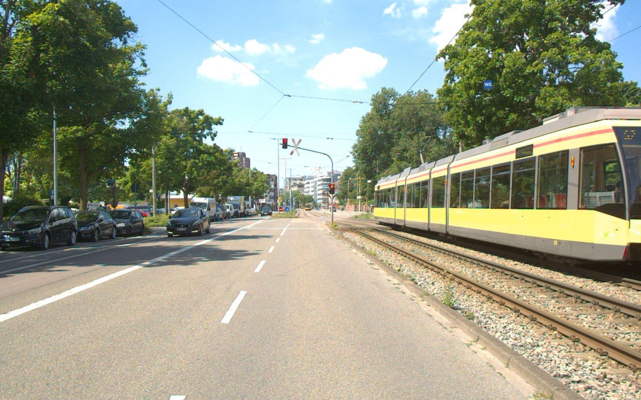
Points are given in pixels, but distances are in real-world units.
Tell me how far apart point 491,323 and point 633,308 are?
2472mm

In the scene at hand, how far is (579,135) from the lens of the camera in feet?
42.2

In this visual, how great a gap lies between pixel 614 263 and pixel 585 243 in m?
1.31

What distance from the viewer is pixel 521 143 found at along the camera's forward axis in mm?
16181

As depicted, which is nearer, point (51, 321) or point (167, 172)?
point (51, 321)

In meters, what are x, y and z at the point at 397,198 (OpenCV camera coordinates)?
(4.74, -0.11, 37.13)

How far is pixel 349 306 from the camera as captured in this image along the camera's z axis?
9.02m

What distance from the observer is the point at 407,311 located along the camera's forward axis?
8558 millimetres

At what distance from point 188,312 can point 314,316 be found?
182cm

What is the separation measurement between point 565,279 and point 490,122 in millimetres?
24080

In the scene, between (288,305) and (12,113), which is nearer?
(288,305)

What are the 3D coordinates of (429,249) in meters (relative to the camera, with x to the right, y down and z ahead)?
(3.97, 1.72, 21.76)

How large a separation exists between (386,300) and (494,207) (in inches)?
373

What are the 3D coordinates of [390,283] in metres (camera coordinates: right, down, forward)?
(1.39, 1.57, 11.88)

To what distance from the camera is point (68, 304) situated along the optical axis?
9234 mm

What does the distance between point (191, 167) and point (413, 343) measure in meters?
59.8

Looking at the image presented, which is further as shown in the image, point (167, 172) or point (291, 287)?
point (167, 172)

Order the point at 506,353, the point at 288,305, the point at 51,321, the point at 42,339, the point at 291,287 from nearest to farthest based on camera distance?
the point at 506,353 → the point at 42,339 → the point at 51,321 → the point at 288,305 → the point at 291,287

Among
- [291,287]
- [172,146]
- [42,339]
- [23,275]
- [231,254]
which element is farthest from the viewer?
[172,146]

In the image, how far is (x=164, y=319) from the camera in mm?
7942

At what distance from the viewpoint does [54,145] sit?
117ft

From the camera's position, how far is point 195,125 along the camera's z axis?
66223mm

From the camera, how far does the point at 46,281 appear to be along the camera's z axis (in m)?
12.0
